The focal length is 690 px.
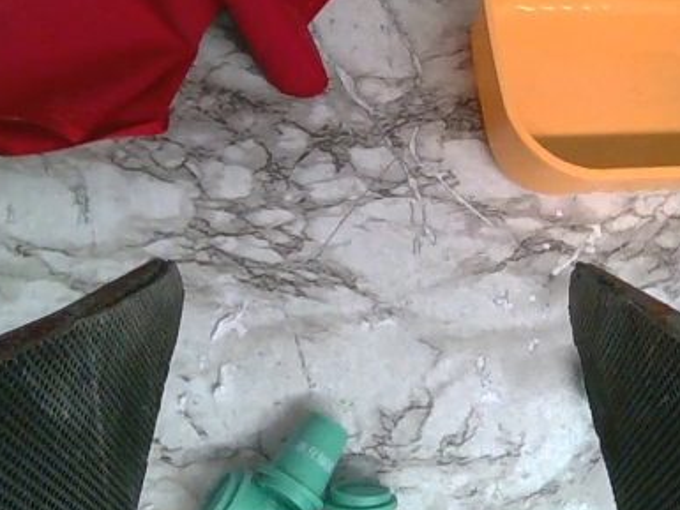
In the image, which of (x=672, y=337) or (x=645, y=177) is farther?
(x=645, y=177)

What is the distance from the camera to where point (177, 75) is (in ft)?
1.335

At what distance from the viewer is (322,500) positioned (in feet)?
1.136

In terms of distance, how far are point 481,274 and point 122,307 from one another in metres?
0.311

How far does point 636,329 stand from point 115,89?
0.343 metres

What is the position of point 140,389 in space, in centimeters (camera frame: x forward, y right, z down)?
(13.0, -3.6, 2.4)

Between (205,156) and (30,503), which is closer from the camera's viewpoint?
(30,503)

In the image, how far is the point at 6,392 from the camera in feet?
0.284

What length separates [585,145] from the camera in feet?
1.418

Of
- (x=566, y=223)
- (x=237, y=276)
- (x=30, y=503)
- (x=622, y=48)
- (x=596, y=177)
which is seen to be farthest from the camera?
(x=622, y=48)

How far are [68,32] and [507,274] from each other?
0.943 ft

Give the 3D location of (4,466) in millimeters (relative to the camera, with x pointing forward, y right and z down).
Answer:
(86, -40, 25)

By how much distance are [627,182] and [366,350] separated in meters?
0.173

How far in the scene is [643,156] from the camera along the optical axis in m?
0.435

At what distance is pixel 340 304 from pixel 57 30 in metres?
0.219

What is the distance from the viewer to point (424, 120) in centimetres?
42.9

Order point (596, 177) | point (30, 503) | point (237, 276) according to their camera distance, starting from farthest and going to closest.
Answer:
point (237, 276), point (596, 177), point (30, 503)

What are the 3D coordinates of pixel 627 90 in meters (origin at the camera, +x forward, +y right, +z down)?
(0.447, 0.194, -0.110)

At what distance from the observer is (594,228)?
0.423 meters

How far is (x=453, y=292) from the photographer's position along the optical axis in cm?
40.2

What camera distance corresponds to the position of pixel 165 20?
393mm

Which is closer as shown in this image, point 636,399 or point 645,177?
point 636,399

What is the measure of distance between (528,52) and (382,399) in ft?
0.800
